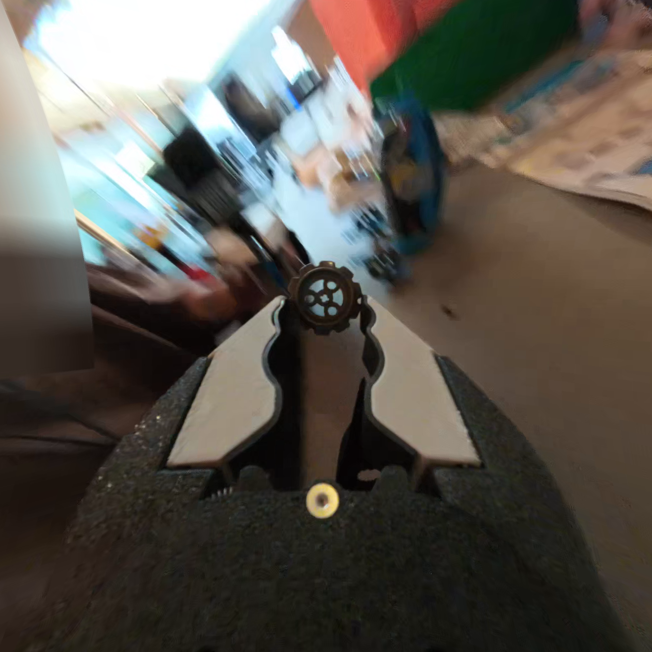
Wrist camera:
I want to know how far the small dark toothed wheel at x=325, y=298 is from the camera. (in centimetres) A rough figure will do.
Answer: around 15 cm
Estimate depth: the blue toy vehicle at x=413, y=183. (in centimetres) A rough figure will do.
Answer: around 26 cm
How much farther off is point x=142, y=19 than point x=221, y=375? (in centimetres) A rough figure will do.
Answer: around 384 cm
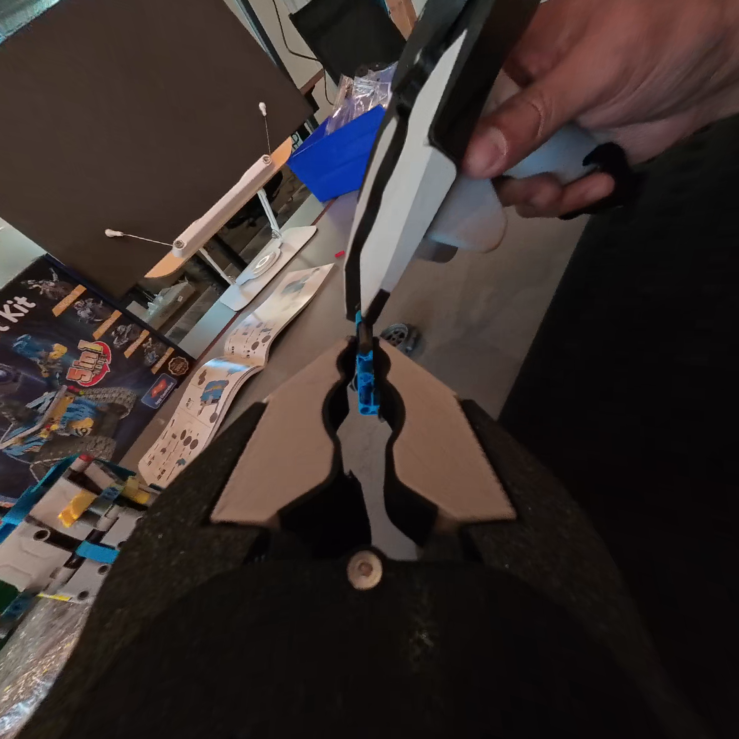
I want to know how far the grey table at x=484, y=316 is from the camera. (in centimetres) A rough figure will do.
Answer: around 24 cm
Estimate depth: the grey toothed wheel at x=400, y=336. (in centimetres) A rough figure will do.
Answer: around 27 cm
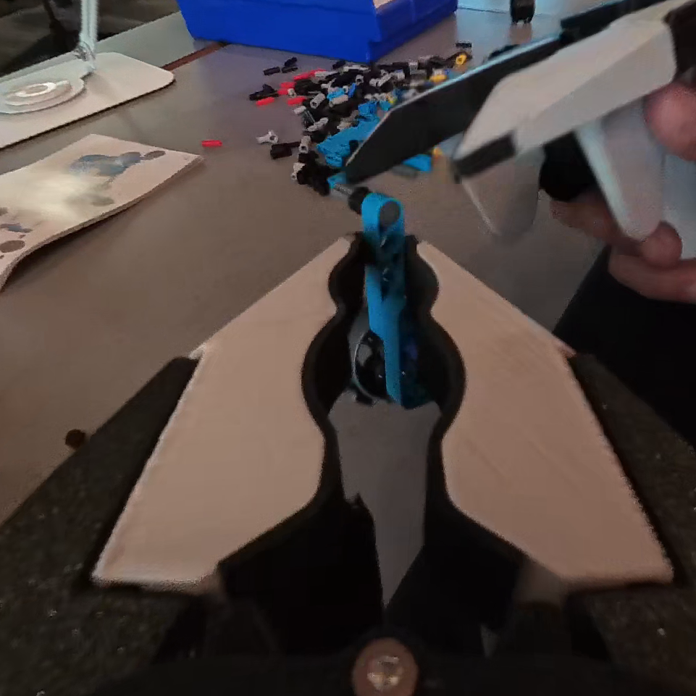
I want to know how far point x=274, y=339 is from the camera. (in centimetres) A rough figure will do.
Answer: around 10 cm
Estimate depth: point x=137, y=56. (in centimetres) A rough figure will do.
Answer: around 66 cm
